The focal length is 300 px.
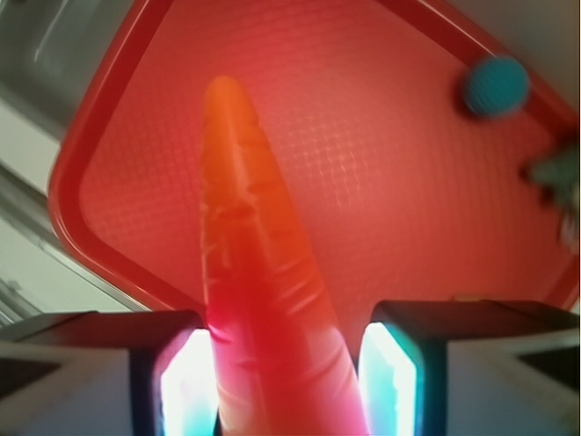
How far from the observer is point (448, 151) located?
0.829 ft

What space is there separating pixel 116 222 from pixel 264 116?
0.530ft

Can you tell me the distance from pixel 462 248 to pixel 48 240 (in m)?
0.392

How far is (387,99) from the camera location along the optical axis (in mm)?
247

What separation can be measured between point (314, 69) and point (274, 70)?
3.3 centimetres

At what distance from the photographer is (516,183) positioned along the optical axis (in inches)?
10.06

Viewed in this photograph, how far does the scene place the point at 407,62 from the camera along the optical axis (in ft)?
0.793

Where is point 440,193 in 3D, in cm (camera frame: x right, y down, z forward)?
(14.5, -2.6, 25.8)

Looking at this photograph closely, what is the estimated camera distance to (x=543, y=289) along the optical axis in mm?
271

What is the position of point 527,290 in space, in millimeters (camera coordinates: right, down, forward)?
(245, 66, 271)

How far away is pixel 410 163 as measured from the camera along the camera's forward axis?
0.255m

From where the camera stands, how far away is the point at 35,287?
0.954ft

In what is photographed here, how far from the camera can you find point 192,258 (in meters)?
0.270

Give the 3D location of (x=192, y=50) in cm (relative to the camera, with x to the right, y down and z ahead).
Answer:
(-7.0, -14.3, 24.2)

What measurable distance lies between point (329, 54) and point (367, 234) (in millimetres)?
155

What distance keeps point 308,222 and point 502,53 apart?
0.694 feet

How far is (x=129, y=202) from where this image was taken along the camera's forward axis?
26.2 cm

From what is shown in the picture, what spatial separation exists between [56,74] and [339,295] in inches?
13.12
